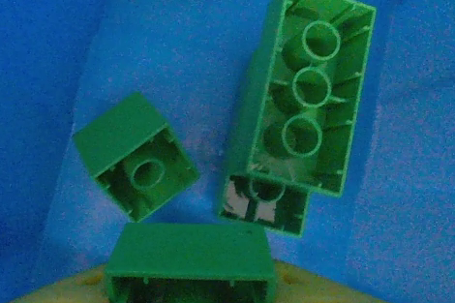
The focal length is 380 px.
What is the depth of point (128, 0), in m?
0.164
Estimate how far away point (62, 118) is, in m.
0.143
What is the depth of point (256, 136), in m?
0.116
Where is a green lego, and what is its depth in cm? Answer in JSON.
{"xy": [131, 151], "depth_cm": 12.7}
